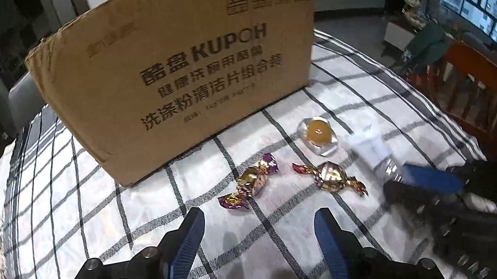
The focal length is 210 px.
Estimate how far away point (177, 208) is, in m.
0.171
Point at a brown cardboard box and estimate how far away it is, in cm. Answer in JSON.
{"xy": [192, 50], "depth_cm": 13.1}
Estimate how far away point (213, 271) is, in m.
0.140
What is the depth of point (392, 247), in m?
0.138
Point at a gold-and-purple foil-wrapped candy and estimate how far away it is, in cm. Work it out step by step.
Pixel: (252, 180)
Edge pixels: (241, 175), (258, 192)
Apparent span = √((258 − 241)² + (192 − 175)²) = 24 px
Physical span ≈ 1.9 cm
Depth = focal length × physical span ÷ apparent span = 210 × 1.9 ÷ 24 = 16.6 cm
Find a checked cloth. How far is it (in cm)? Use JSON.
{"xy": [287, 266], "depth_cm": 14.0}
